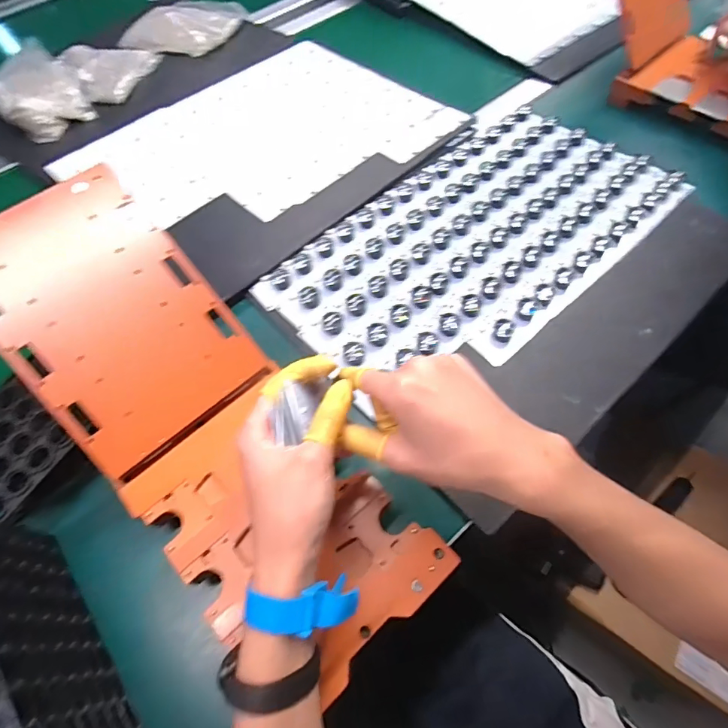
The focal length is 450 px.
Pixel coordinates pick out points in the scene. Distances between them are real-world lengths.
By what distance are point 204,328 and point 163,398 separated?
0.232 ft

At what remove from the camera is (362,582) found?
336 millimetres

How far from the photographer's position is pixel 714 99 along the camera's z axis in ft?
2.021

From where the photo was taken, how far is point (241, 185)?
59.0 centimetres

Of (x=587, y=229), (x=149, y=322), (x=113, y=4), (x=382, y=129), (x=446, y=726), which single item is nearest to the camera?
(x=149, y=322)

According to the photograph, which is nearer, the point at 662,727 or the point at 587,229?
the point at 587,229

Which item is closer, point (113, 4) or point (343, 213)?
point (343, 213)

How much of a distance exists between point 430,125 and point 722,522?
0.980 metres

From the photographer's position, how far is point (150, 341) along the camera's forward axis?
1.275ft

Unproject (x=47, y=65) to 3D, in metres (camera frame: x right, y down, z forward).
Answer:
(-0.501, -0.471, 0.708)

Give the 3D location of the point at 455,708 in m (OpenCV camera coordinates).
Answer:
(0.093, 0.352, 0.457)

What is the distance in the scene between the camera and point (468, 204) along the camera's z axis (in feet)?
1.832

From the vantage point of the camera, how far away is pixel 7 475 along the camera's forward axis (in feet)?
1.229

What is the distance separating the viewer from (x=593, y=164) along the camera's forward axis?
577 millimetres

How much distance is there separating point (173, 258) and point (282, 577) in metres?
0.293

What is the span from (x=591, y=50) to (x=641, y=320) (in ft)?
1.489

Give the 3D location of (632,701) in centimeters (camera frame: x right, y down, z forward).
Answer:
(53.5, 67.1, 89.2)

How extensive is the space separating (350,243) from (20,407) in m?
0.372

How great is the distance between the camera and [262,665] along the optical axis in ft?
0.836

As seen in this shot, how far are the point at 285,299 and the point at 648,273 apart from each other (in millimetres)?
418

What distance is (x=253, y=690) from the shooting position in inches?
9.90

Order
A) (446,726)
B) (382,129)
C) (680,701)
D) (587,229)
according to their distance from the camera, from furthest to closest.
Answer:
(680,701) → (382,129) → (587,229) → (446,726)

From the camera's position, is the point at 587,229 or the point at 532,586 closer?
the point at 587,229
